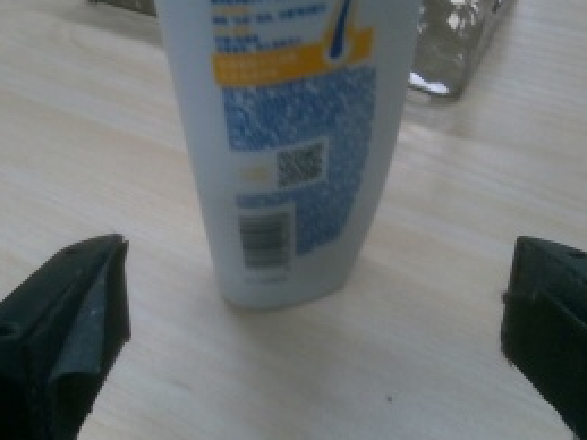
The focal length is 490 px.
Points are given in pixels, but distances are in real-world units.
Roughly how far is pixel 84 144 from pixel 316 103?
0.540 feet

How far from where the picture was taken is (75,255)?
84 millimetres

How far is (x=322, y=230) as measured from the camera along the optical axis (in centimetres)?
15.1

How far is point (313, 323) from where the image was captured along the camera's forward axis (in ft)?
0.580

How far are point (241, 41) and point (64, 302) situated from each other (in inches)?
2.32

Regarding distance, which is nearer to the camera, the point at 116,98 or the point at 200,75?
the point at 200,75

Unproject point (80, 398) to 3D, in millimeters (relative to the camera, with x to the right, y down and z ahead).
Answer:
(-33, 28, 74)

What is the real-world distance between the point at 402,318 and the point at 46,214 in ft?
0.507

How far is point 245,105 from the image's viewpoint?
4.27 inches

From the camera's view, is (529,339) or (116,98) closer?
(529,339)

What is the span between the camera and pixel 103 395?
0.159 m

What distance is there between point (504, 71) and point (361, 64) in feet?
0.643

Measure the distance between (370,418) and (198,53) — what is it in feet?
0.394

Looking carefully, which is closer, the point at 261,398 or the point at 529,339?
the point at 529,339

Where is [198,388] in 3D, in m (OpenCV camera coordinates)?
(-0.032, 0.056, 0.161)

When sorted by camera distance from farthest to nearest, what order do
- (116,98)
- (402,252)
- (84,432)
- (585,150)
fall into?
(116,98) > (585,150) > (402,252) > (84,432)

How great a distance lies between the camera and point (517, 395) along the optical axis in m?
0.161

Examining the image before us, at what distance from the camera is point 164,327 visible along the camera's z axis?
0.575ft

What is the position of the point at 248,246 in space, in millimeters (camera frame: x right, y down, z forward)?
(-14, 8, 148)

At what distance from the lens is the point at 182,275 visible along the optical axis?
18.9 centimetres

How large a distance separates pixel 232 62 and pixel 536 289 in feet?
0.235

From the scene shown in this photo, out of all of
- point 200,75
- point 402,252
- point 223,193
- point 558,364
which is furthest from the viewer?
point 402,252

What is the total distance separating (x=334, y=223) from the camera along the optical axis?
152 mm
